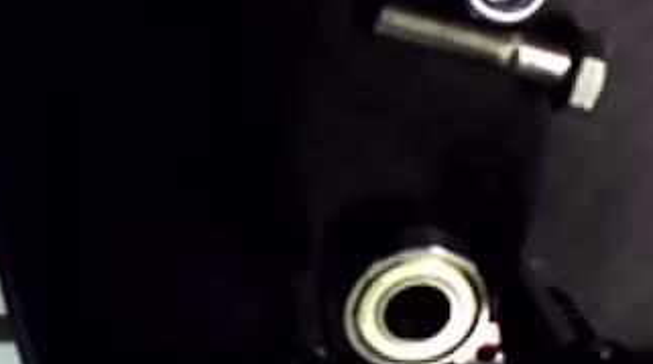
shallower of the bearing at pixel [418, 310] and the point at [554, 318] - The point at [554, 318]
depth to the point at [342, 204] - 0.172 metres
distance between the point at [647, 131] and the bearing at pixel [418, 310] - 0.069 metres
